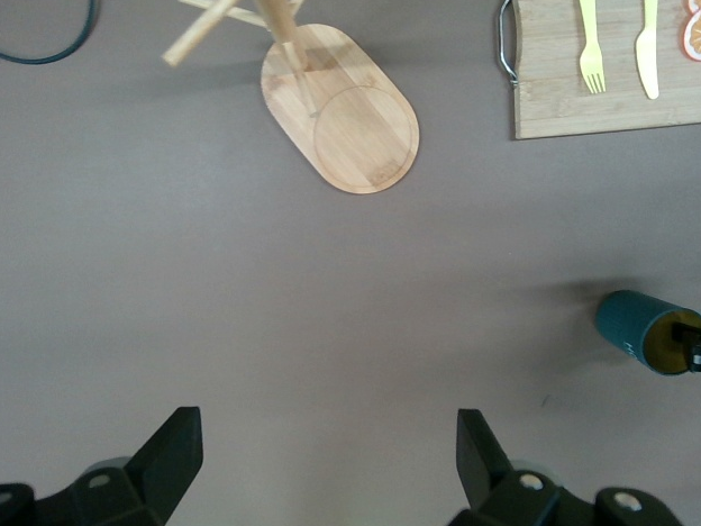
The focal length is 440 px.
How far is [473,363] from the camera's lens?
0.597 meters

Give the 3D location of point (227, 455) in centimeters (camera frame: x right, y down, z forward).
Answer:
(-17.7, 27.8, 62.2)

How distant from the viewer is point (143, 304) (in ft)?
1.914

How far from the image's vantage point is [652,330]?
19.10 inches

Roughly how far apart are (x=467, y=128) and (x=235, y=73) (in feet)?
0.967

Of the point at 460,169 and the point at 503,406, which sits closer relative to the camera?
the point at 460,169

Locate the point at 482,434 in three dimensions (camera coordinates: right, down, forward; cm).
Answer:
(3.9, 5.1, 12.7)

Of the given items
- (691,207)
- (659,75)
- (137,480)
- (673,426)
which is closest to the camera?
(137,480)

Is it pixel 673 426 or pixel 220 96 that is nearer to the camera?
pixel 220 96

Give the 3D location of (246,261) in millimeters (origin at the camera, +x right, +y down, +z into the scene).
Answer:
(-136, -2, 574)

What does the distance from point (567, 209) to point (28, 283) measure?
0.717 meters

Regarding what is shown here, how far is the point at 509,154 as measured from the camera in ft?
1.802

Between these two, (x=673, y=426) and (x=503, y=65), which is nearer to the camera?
(x=503, y=65)

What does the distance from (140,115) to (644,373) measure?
0.756 m

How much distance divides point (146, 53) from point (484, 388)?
61.6 centimetres

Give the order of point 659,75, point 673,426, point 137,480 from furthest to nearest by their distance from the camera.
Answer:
point 673,426, point 659,75, point 137,480

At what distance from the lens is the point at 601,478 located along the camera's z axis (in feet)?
2.059

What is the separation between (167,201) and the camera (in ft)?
1.839

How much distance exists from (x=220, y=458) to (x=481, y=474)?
0.596 metres

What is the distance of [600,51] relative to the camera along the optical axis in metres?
0.510

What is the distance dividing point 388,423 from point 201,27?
0.524 m

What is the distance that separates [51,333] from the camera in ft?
1.938

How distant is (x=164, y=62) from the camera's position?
532 mm
